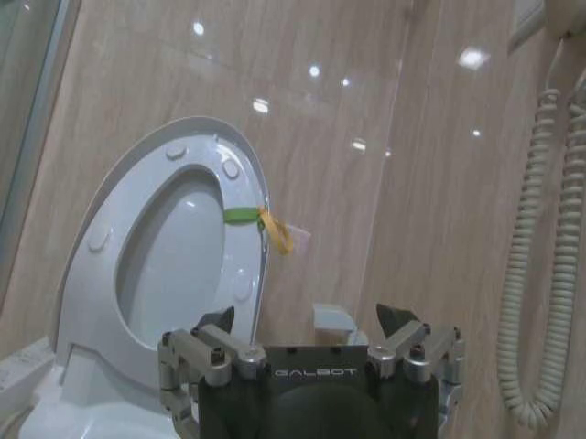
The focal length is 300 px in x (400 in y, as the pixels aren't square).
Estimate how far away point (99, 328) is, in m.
0.518
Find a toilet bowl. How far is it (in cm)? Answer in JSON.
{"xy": [157, 261], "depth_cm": 64.0}
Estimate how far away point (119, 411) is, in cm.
51.4
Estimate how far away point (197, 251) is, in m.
0.657
